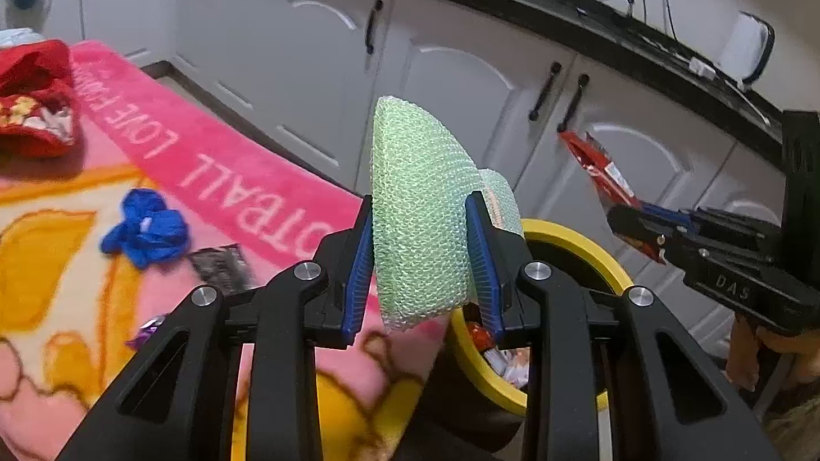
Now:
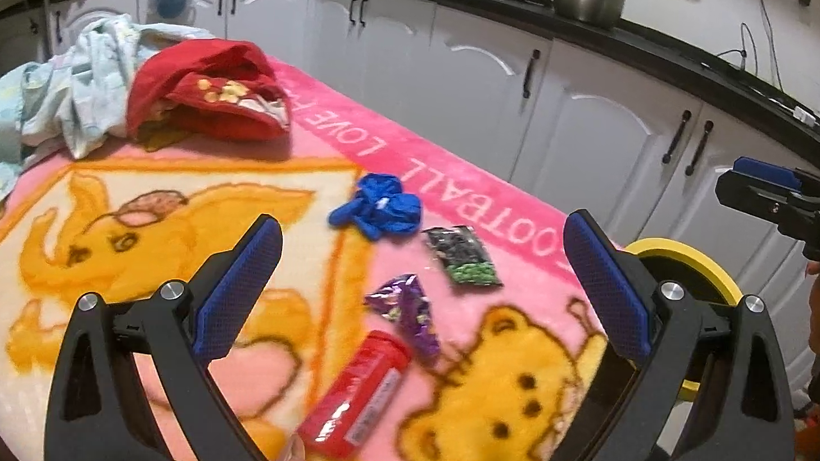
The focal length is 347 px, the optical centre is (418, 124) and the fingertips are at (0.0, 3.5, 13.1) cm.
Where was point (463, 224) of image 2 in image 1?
[236, 241]
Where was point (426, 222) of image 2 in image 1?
[197, 241]
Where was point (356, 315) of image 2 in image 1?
[126, 360]
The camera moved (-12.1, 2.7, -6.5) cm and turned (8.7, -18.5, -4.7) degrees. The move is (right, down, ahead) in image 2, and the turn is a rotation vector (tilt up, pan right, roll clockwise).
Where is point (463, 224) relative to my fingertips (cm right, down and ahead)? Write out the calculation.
Match in image 1: (236, 241)
Lens distortion: too large to triangulate
Estimated depth: about 31.8 cm
Right of the camera: about 4.3 cm
Down from the camera: about 9.5 cm
Offset = (right, down, depth) - fingertips = (4.3, 9.5, 31.8) - (0.0, 3.5, 13.1) = (4.3, 6.0, 18.7) cm
Would the fingertips close on that exact spot? no
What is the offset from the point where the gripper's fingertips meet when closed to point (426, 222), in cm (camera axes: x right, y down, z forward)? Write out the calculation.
Match in image 1: (197, 241)
Lens distortion: too large to triangulate
Estimated depth: about 33.8 cm
Right of the camera: about 0.8 cm
Down from the camera: about 9.8 cm
Offset = (right, down, depth) - fingertips = (0.8, 9.8, 33.8) - (0.0, 3.5, 13.1) = (0.8, 6.3, 20.7) cm
Would the fingertips close on that exact spot? no
